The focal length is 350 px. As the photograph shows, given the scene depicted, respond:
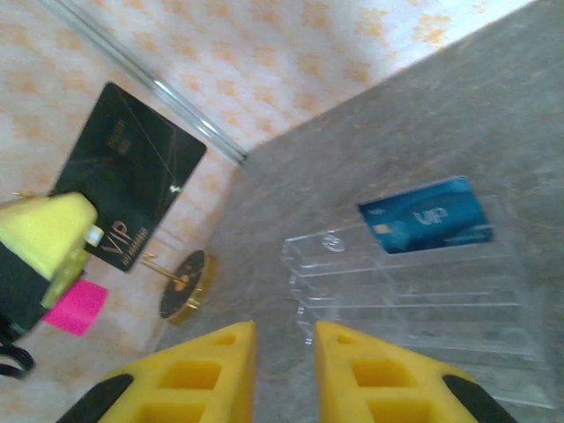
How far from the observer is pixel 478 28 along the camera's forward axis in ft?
1.662

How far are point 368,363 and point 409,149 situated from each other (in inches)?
17.04

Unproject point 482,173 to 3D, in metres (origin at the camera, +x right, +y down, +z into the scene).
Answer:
(0.205, -0.037, 0.357)

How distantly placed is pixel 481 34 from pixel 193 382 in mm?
593

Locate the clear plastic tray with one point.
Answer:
(423, 308)

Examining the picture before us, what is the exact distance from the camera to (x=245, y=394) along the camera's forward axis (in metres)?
0.071

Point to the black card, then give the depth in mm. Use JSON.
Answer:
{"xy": [128, 181], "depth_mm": 167}

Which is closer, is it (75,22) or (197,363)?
(197,363)

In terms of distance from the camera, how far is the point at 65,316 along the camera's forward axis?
523 mm

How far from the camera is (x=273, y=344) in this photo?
0.431 meters

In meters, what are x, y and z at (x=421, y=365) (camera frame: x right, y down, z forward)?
(0.027, 0.031, 0.067)

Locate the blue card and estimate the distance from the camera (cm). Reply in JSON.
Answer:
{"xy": [423, 226], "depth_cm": 25.8}

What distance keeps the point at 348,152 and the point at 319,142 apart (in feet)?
0.361

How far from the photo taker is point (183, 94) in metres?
0.858

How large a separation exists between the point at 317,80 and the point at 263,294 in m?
0.432

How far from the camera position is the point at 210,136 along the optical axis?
914mm

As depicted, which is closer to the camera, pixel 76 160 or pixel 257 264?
pixel 76 160

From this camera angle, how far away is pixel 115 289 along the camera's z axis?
714mm

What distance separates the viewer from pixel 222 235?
2.394 ft

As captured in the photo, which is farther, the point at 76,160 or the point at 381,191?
the point at 381,191
